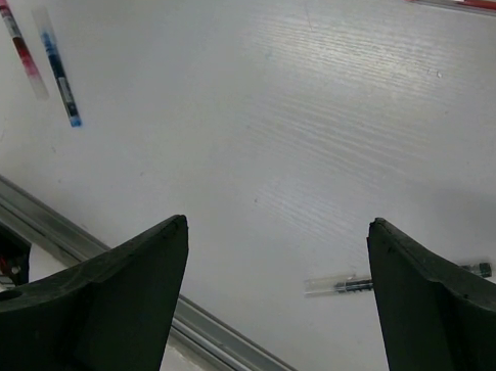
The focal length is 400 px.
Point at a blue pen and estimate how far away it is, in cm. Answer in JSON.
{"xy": [41, 17], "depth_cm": 46.2}
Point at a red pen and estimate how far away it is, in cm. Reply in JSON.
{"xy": [41, 92], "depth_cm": 48.8}
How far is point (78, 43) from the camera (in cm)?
43.3
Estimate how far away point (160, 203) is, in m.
0.411
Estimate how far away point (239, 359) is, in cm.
39.1
